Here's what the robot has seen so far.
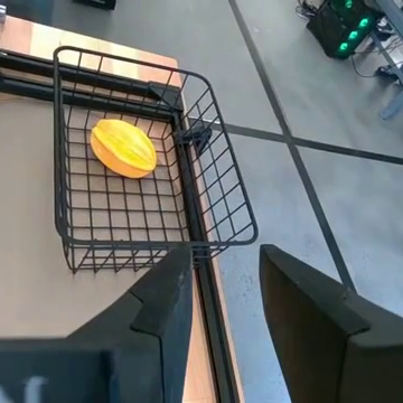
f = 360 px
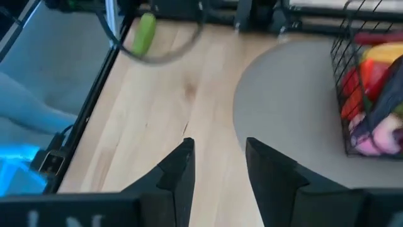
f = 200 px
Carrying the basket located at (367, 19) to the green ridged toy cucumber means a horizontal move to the left in the frame.
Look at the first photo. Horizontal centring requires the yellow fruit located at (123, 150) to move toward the right.
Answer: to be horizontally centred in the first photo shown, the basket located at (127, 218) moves right.
